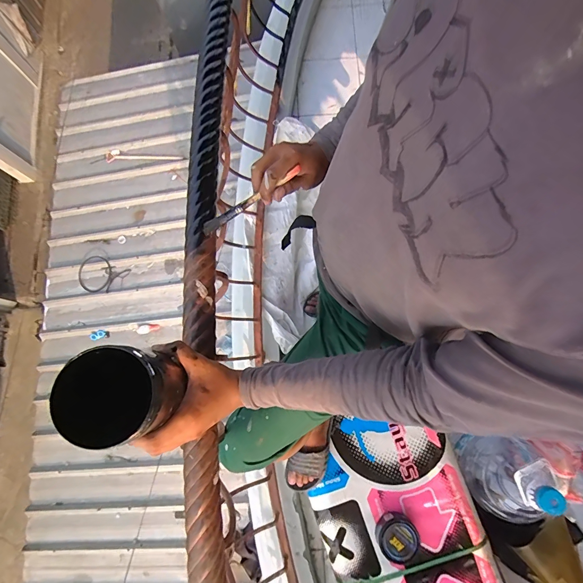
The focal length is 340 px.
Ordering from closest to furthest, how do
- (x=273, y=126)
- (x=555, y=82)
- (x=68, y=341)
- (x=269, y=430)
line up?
(x=555, y=82) < (x=269, y=430) < (x=273, y=126) < (x=68, y=341)

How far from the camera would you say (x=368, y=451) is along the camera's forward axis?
990 mm

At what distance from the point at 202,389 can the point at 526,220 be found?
0.354 m

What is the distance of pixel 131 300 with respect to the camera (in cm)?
252.4

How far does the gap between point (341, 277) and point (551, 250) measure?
0.272m

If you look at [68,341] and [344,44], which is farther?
[68,341]

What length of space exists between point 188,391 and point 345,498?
79.8 cm

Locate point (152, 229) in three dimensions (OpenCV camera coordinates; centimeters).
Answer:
(-108.7, -48.8, 265.4)

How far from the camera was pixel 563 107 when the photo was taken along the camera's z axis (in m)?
0.162

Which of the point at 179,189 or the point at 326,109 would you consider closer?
the point at 326,109

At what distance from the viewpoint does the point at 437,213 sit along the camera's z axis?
226mm

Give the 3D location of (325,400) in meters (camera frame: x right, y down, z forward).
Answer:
(0.040, 0.128, 0.398)

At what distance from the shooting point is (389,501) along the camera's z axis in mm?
959

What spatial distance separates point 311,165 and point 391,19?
21.8cm

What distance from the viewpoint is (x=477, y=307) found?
22.1 centimetres

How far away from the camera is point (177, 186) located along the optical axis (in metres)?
2.706

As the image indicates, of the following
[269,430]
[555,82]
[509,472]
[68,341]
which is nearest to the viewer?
[555,82]

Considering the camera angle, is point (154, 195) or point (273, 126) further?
point (154, 195)

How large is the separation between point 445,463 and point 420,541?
0.211 metres

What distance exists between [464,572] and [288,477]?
534mm

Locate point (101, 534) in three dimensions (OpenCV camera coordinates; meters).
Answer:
(-1.240, 1.590, 2.215)

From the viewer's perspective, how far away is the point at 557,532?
116.1 centimetres

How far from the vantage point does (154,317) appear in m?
2.500
